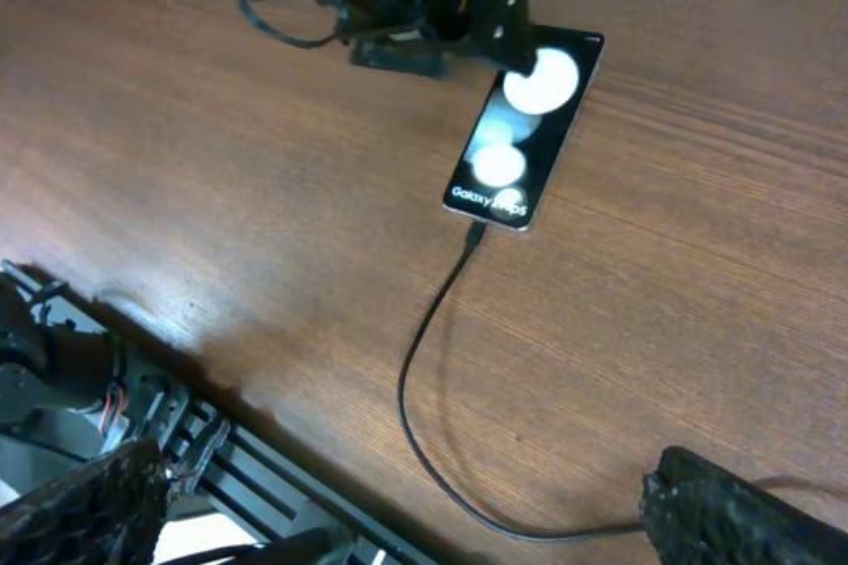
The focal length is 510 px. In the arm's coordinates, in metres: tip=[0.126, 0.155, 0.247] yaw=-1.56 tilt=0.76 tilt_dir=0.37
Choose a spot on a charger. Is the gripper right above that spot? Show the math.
Charger: pixel (475, 236)
Going straight down, the gripper lands at: (540, 437)
Offset right in the image ≈ -0.039 m
Offset up in the image ≈ 0.143 m
Image right, in the arm's axes = (cos(yaw), sin(yaw)) = (cos(-1.56), sin(-1.56)) = (0.011, -1.000)
Image up, in the arm's axes = (-sin(yaw), cos(yaw)) = (1.000, 0.011)
Move = offset right · image right + offset up · image up = -0.039 · (0.011, -1.000) + 0.143 · (1.000, 0.011) = (0.143, 0.041) m
Target = tip + move = (0.126, 0.155) + (0.143, 0.041) = (0.269, 0.196) m
Length of the move = √(0.143² + 0.041²) = 0.149 m
Lined up (within 0.02 m)? 0.149 ≥ 0.02, so no
